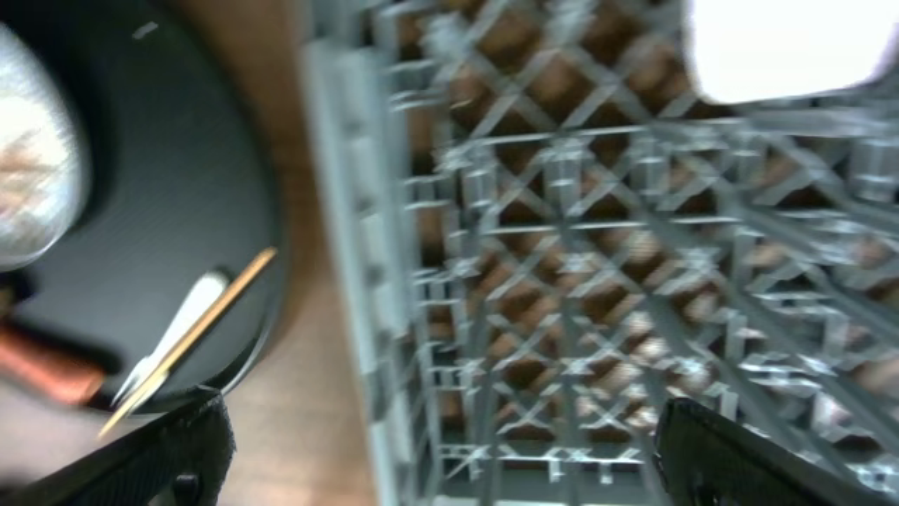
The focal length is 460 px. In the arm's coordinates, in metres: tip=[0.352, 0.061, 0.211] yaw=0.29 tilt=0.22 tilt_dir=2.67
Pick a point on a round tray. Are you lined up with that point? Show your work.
Round tray: at (179, 219)
Spot straight below the gripper: (498, 219)
Gap right in the picture ≈ -0.239 m
Gap up in the picture ≈ -0.012 m
Picture right, in the arm's axes = (cos(yaw), sin(yaw)) = (cos(0.29), sin(0.29)) = (0.958, 0.286)
Picture up, in the arm's axes = (-sin(yaw), cos(yaw)) = (-0.286, 0.958)
Move = gap right · picture right + gap up · picture up = -0.239 · (0.958, 0.286) + (-0.012) · (-0.286, 0.958) = (-0.226, -0.080) m
Goal = tip + move = (0.352, 0.061) + (-0.226, -0.080) = (0.126, -0.019) m
Length of the move = √((-0.226)² + (-0.080)²) = 0.240 m
Lined up (within 0.02 m)? 0.240 ≥ 0.02, so no
